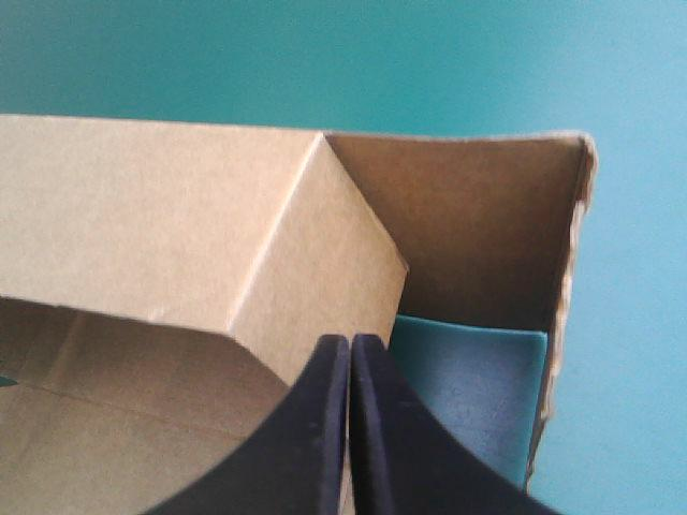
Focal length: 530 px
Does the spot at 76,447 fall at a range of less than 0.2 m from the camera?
No.
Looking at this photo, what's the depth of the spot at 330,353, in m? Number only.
0.106
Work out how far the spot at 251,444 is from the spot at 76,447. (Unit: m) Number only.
0.376
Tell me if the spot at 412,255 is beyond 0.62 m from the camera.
No.
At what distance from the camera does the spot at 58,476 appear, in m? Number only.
0.377
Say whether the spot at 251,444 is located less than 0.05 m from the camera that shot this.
No.
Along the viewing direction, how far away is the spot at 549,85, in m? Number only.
0.426
